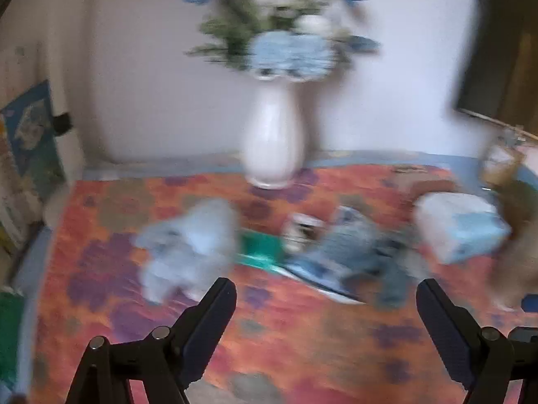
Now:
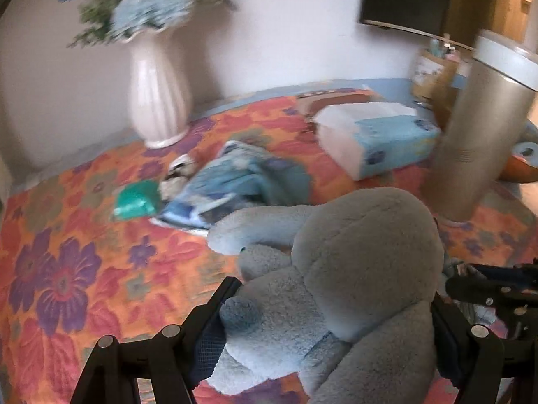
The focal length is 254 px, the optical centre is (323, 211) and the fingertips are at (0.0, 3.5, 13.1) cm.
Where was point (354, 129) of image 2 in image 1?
[451, 222]
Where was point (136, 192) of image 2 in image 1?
[272, 243]
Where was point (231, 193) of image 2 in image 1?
[358, 265]
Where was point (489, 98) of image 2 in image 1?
out of view
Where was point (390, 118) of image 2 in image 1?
[475, 215]
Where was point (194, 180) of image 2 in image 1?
[325, 243]
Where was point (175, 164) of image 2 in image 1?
[302, 222]
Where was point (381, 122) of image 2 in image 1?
[470, 219]
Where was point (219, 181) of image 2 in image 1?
[349, 252]
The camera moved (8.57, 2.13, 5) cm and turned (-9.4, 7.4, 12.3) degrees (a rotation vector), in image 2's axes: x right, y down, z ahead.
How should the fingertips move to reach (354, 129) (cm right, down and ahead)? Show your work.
Same point in image 1: (451, 222)
Lens distortion: too large to triangulate
Estimated depth ≈ 25.2 cm
Right of the camera ≈ 3.3 cm
Down from the camera ≈ -8.6 cm
Offset = (right, down, depth) − fingertips = (3.3, -8.6, 25.2) − (0.0, 3.5, 13.1) = (3.3, -12.1, 12.1) cm
Would closing now pinch that exact spot? no
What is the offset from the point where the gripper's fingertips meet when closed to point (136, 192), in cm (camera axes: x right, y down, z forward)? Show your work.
Same point in image 1: (272, 243)
Lens distortion: too large to triangulate
Estimated depth ≈ 19.8 cm
Right of the camera ≈ -18.3 cm
Down from the camera ≈ -1.9 cm
Offset = (right, down, depth) − fingertips = (-18.3, -1.9, 19.8) − (0.0, 3.5, 13.1) = (-18.3, -5.4, 6.7) cm
Would closing now pinch that exact spot? no
